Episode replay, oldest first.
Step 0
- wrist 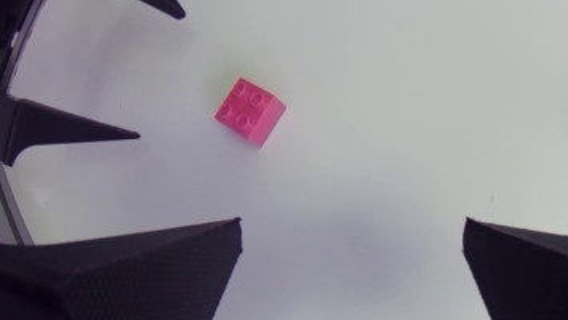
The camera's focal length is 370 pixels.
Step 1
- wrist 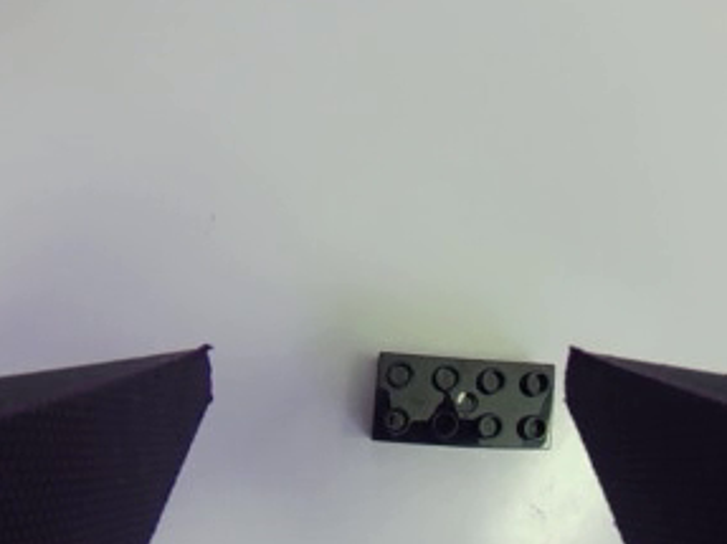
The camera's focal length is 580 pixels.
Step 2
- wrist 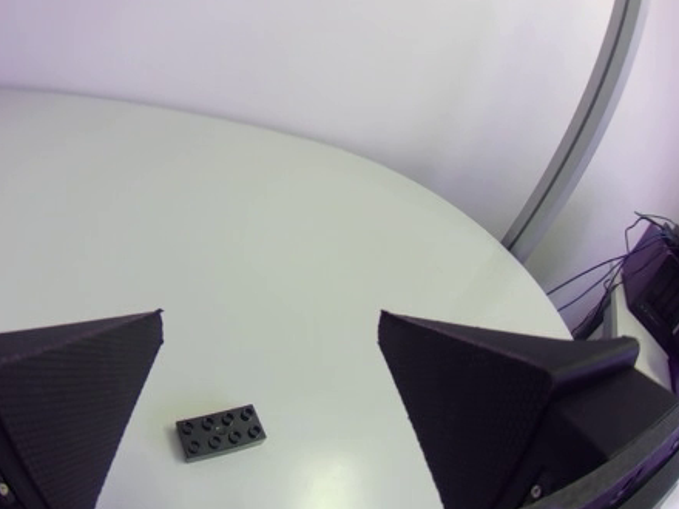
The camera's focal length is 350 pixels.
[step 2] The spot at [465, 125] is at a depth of 723 mm.
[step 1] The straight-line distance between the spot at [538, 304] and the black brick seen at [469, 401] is 53 mm.
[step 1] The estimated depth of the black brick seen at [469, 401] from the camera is 194 mm.
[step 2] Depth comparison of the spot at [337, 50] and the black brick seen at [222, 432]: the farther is the spot at [337, 50].
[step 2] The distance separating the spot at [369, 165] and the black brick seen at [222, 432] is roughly 585 mm.
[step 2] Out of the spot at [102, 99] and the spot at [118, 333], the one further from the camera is the spot at [102, 99].
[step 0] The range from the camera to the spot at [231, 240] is 112 mm.
